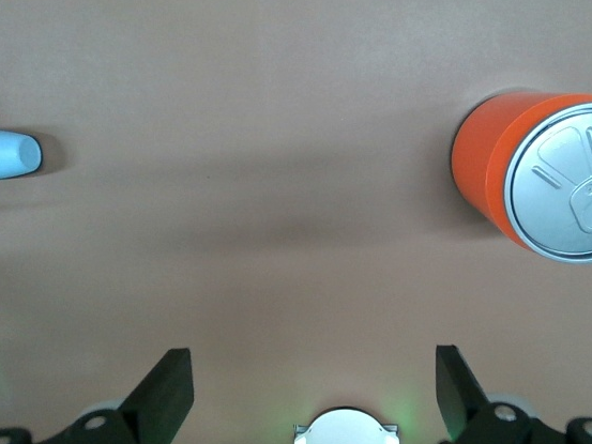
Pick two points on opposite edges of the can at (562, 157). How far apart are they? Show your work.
True size ~ 17.0 cm
Edge pixels: (559, 260), (565, 93)
Size in the image = sqrt((565 - 559)**2 + (260 - 93)**2) = 167 px
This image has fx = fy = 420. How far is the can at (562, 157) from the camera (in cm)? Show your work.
Distance from the camera = focal length * true size / size in the image = 420 * 17.0 / 167 = 42.8 cm
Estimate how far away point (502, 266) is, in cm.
64.5
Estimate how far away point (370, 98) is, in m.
0.587
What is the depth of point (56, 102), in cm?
60.1
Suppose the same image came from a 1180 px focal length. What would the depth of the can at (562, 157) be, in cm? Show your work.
Distance from the camera = focal length * true size / size in the image = 1180 * 17.0 / 167 = 120.1 cm
